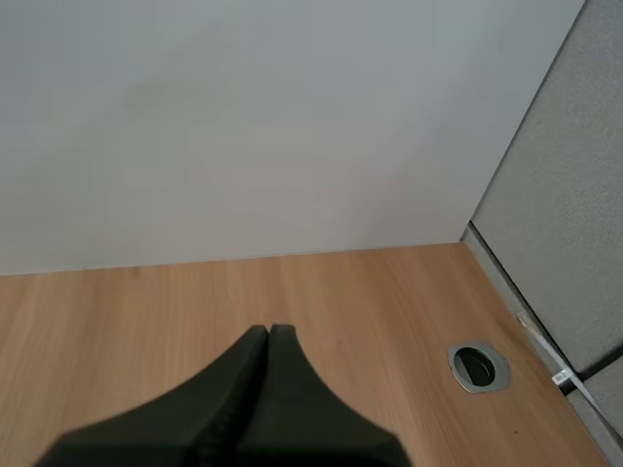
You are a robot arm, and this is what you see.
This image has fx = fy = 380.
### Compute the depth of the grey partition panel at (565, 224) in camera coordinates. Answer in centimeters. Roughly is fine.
47 centimeters.

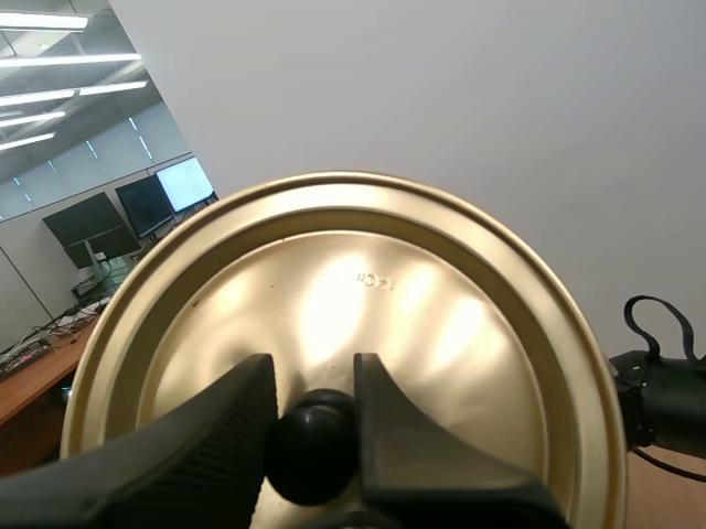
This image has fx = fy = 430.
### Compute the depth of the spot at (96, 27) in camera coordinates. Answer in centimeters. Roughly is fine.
346 centimeters.

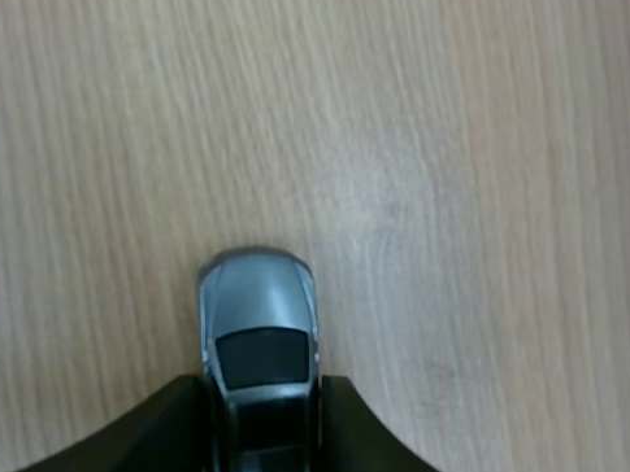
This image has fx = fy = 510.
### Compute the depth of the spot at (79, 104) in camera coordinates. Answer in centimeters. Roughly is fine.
12 centimeters.

